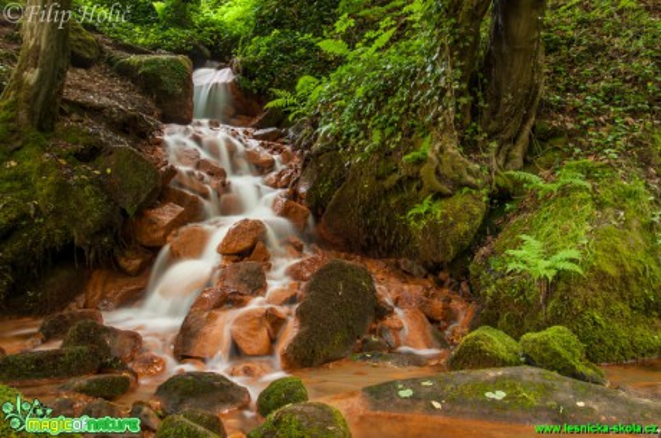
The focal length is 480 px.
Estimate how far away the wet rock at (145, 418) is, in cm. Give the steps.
Edge pixels: (133, 403), (157, 428)
Actual size: about 23.6 cm
Size in the image = sqrt((157 - 133)^2 + (428 - 403)^2) = 35 px
Depth = focal length * actual size / size in the image = 480 * 23.6 / 35 = 323.7 cm
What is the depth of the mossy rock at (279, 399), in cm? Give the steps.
Edge pixels: (256, 404), (305, 386)
Actual size: about 38.3 cm
Size in the image = sqrt((305 - 256)^2 + (404 - 386)^2) = 52 px
Depth = focal length * actual size / size in the image = 480 * 38.3 / 52 = 353.5 cm
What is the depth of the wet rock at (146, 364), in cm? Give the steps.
Edge pixels: (131, 365), (166, 365)
Actual size: about 35.2 cm
Size in the image = 166 - 131 = 35 px
Depth = focal length * actual size / size in the image = 480 * 35.2 / 35 = 482.7 cm
